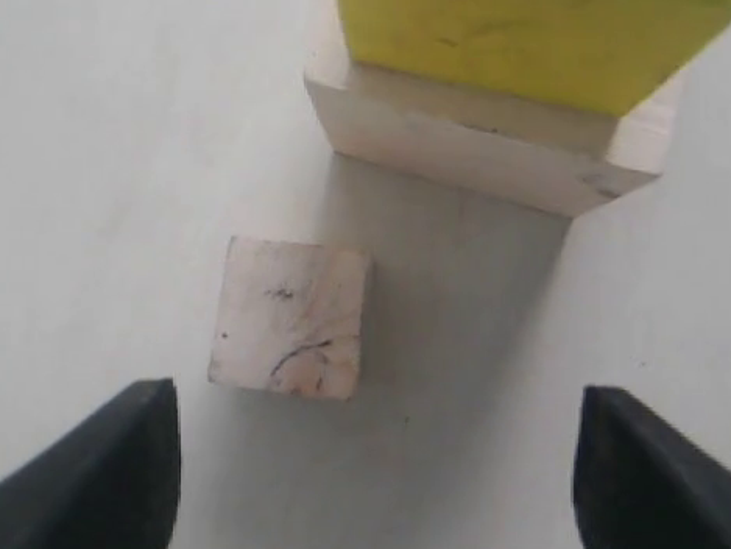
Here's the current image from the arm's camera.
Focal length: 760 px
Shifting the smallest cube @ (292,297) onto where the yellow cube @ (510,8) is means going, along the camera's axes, 4.3 cm right, 5.1 cm up and 8.4 cm back.
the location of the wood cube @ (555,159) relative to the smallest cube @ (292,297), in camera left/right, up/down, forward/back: 6.3 cm right, 3.3 cm up and 3.0 cm back
